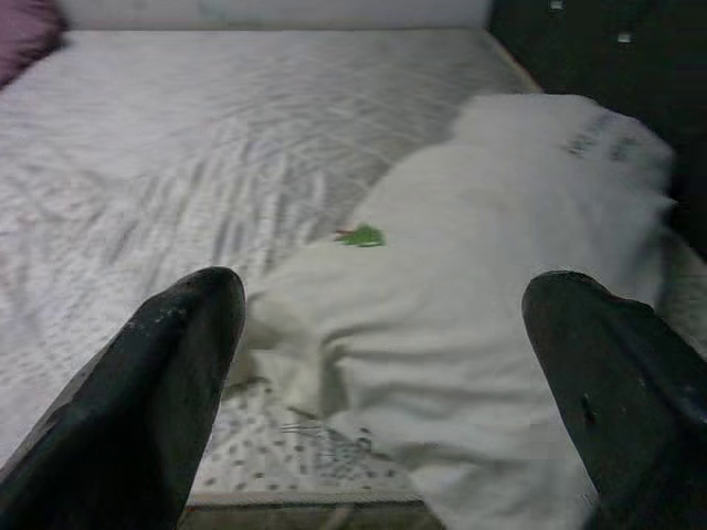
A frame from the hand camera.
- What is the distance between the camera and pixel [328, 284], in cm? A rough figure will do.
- 39 centimetres
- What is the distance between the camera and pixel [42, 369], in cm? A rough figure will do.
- 47 centimetres
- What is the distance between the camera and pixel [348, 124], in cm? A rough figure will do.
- 89 centimetres
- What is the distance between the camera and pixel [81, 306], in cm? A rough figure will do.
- 54 centimetres
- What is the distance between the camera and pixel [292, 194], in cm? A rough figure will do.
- 71 centimetres
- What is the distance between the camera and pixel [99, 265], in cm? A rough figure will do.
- 59 centimetres
